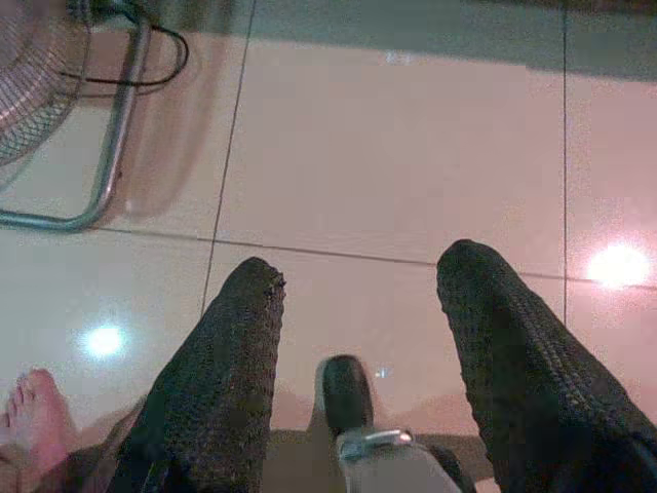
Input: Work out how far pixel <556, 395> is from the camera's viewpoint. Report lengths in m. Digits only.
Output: 0.06
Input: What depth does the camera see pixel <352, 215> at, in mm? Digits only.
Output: 683
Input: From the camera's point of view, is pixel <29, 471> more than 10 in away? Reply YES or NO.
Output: YES
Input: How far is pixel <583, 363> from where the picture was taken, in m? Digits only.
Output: 0.06
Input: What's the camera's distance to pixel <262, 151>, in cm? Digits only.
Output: 70
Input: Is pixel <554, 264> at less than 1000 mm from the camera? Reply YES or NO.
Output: YES
